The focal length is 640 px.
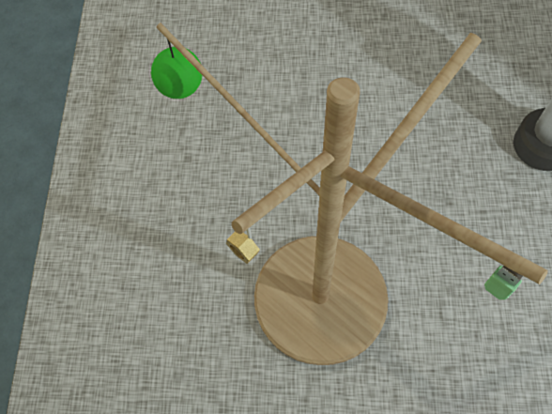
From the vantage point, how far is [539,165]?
0.780 meters

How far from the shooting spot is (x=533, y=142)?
2.522ft

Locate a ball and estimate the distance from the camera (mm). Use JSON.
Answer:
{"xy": [175, 74], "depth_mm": 506}

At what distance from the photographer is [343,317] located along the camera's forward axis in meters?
0.707

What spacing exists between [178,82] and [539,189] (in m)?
0.482

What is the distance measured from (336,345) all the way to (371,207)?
0.178 metres

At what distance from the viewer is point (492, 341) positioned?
706 mm

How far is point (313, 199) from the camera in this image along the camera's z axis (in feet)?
2.574

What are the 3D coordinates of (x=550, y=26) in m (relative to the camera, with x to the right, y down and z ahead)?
(0.366, -0.241, 0.883)

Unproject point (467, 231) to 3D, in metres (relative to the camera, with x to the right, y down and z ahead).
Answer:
(0.113, 0.015, 0.387)

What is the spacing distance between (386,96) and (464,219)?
19.3 cm

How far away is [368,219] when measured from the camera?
2.530 ft

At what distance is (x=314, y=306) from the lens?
713mm

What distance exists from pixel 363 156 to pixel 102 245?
0.341m

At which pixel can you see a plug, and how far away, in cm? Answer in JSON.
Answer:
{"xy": [503, 283], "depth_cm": 38.7}

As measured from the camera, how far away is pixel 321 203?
1.601 ft

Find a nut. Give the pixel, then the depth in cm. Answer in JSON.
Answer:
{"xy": [242, 247], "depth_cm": 39.4}
